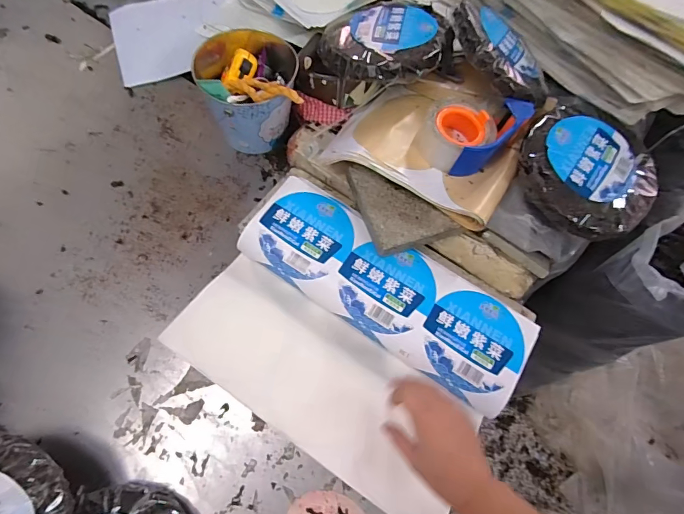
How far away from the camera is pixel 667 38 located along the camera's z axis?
23.07 inches

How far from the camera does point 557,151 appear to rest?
0.56 meters

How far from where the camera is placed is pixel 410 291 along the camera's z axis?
561 mm

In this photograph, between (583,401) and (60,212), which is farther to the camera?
(583,401)

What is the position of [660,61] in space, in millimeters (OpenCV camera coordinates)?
(456, -280, 589)

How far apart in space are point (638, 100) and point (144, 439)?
836 mm

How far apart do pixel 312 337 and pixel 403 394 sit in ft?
0.56

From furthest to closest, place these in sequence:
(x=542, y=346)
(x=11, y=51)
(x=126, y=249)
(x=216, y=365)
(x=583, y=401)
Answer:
(x=583, y=401), (x=542, y=346), (x=11, y=51), (x=126, y=249), (x=216, y=365)

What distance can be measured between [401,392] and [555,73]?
62.6 cm

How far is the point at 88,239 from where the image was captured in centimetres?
60.9

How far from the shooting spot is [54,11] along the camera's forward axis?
0.79m

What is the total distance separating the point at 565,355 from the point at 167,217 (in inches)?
33.56

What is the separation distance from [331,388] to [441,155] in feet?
1.22

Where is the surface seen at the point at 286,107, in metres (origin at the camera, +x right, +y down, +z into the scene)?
(-0.090, -0.237, 0.631)

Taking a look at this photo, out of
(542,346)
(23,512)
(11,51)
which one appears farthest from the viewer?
(542,346)

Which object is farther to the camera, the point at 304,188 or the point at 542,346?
the point at 542,346

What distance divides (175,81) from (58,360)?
20.65 inches

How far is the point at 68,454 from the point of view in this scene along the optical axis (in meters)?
0.49

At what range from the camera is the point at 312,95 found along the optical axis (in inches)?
26.25

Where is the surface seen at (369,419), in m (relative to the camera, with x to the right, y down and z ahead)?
(0.037, 0.221, 0.536)

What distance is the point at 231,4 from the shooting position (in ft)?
2.69

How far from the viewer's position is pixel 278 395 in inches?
21.44
